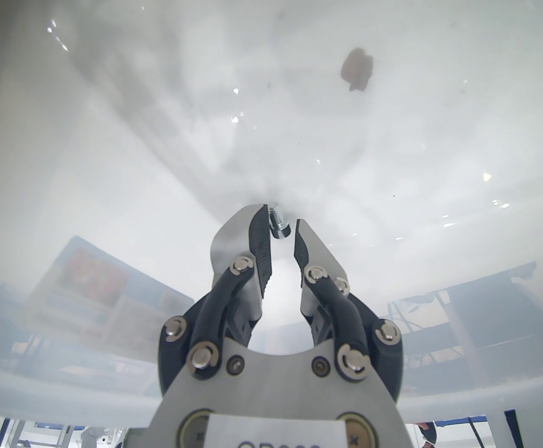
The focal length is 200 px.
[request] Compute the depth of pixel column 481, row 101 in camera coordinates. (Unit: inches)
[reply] 3.1 inches
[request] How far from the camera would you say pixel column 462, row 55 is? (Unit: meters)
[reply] 0.068 meters
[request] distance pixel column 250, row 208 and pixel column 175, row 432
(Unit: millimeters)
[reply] 98 millimeters
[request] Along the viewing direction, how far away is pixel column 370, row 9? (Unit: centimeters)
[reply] 6.0 centimeters
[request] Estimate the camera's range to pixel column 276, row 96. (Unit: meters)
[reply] 0.081 meters
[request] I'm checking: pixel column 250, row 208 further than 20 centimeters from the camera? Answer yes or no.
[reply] no
